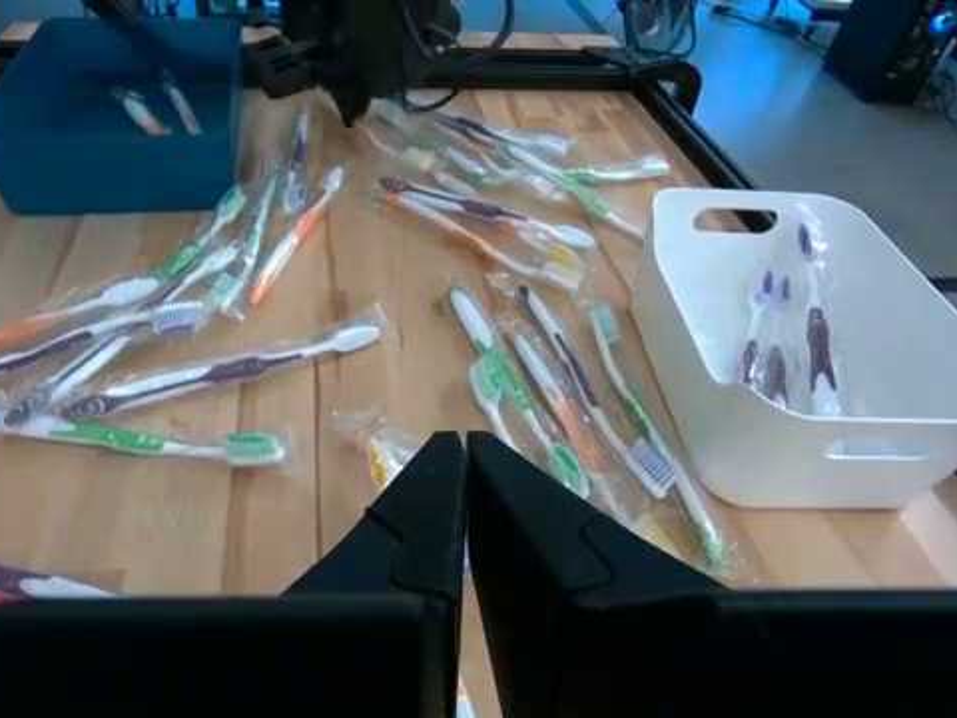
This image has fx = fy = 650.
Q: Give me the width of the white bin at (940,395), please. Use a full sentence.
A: The true width of the white bin at (940,395) is 0.211 metres.
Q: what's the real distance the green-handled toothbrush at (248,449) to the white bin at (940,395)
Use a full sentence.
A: The green-handled toothbrush at (248,449) and the white bin at (940,395) sit about 0.357 metres from each other.
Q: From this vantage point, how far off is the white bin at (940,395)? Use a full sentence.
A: Measured from the camera, the white bin at (940,395) is 0.329 metres away.
